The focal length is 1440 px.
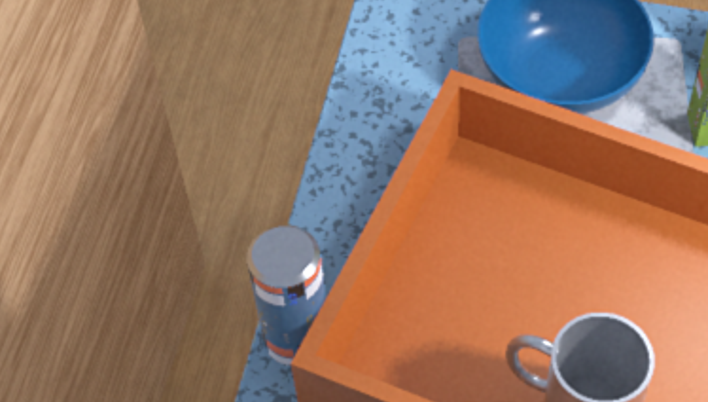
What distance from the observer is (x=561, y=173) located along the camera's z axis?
1240 millimetres

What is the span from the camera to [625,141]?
1.168m

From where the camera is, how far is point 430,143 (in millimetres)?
1181

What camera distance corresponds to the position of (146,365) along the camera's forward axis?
5.921 feet

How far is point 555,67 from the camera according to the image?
1.301 meters
